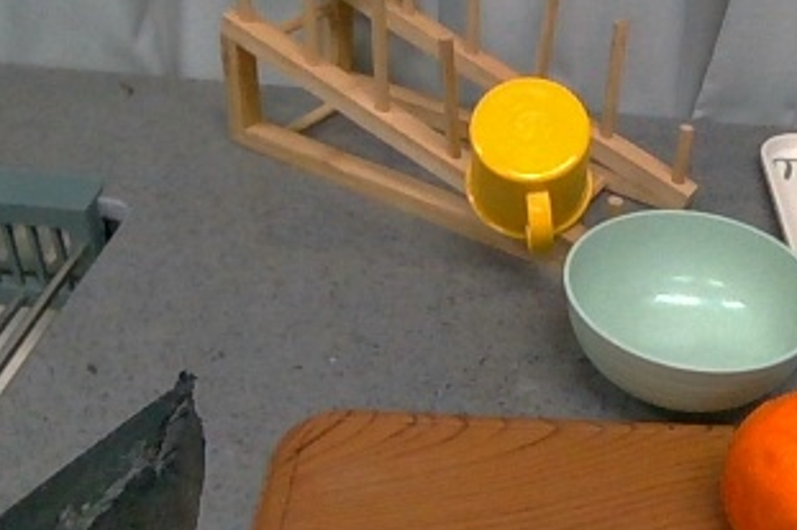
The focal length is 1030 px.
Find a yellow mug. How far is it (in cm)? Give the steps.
Pixel: (531, 124)
Edges: (529, 78), (529, 247)
Span in the image = 247 - 78 = 169 px
Real span ≈ 9.5 cm
Depth = focal length × real span / span in the image = 1030 × 9.5 / 169 = 57.9 cm
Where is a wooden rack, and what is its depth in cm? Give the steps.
Pixel: (313, 44)
Edges: (227, 83), (519, 75)
Span in the image = √((519 - 227)² + (83 - 75)²) = 292 px
Real span ≈ 20.6 cm
Depth = focal length × real span / span in the image = 1030 × 20.6 / 292 = 72.7 cm
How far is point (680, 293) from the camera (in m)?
0.592
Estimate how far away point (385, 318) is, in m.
0.588
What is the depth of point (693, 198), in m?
0.714
